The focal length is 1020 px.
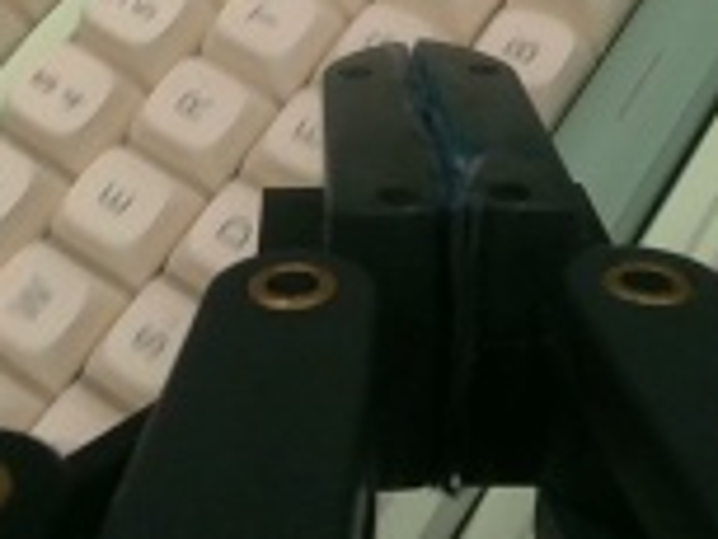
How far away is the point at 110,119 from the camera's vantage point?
156 mm

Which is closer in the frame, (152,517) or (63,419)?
(152,517)

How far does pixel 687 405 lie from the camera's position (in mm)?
66

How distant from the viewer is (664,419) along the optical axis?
0.07m

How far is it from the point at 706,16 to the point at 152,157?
3.43 inches

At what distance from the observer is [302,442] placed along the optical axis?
63 mm

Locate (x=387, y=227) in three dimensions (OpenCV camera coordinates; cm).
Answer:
(0.2, -0.4, 8.3)

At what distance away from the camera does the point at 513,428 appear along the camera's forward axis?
0.09m

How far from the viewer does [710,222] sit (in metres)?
0.15

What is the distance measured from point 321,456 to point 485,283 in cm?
2.7

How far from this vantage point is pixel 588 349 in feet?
0.24

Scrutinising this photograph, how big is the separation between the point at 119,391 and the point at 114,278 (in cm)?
1.8

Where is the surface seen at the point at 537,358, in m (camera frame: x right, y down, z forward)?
(0.015, 0.007, 0.086)

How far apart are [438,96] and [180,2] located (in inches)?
2.98

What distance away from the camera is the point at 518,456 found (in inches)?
3.50

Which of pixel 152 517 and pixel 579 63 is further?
pixel 579 63

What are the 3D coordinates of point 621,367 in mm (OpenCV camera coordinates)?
(18, 7, 70)

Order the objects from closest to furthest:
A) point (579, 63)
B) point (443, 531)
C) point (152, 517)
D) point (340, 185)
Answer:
1. point (152, 517)
2. point (340, 185)
3. point (443, 531)
4. point (579, 63)

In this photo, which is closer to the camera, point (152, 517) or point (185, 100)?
point (152, 517)

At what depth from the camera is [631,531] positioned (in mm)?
76

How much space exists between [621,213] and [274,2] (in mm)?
64

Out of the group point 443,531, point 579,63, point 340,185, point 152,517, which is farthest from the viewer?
point 579,63

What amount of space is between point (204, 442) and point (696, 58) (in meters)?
0.11
